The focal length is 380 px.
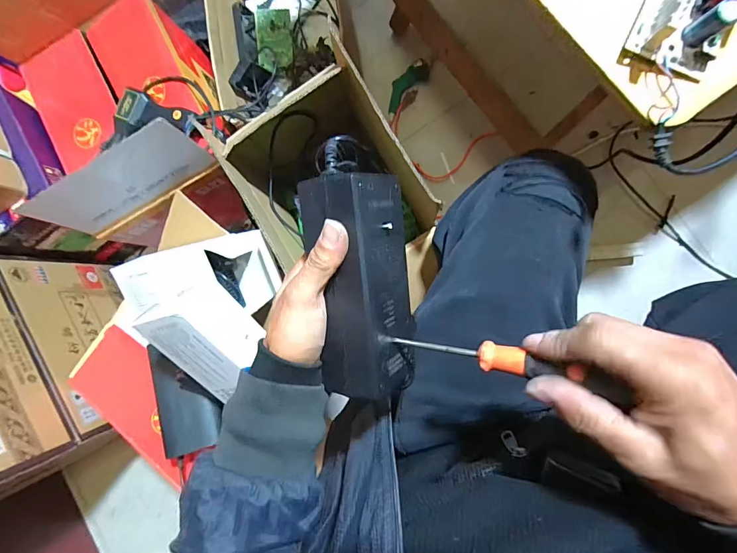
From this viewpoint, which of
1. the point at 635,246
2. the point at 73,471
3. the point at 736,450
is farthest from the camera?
the point at 73,471

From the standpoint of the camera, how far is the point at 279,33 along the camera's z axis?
0.852 m

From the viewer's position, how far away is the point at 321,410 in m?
0.320

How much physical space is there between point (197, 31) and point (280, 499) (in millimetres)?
985

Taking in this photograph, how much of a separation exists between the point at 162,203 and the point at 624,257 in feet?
2.981

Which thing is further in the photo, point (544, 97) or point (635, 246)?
point (635, 246)

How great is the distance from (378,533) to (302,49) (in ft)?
2.917

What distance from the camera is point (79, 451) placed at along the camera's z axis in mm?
1001

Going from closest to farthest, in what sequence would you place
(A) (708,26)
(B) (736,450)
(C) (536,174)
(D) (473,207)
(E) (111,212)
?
(B) (736,450)
(A) (708,26)
(C) (536,174)
(D) (473,207)
(E) (111,212)

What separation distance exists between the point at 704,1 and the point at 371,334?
1.159 ft

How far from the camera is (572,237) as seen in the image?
40.2 centimetres

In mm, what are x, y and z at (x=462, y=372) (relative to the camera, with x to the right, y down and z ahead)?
(106, 109, 432)

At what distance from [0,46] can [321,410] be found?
857 millimetres

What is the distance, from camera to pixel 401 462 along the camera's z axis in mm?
416

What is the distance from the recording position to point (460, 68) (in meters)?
0.785

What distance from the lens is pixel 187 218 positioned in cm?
61.2

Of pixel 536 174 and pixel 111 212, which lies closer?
pixel 536 174

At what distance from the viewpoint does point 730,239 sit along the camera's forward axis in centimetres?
77.0

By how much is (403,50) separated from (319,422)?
2.926ft

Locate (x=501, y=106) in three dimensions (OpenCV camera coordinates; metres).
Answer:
(0.260, -0.333, 0.750)

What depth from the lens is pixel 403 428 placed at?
1.418 feet

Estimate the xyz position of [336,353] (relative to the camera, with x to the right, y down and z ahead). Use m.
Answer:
(-0.026, 0.062, 0.308)

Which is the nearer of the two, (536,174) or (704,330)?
(536,174)
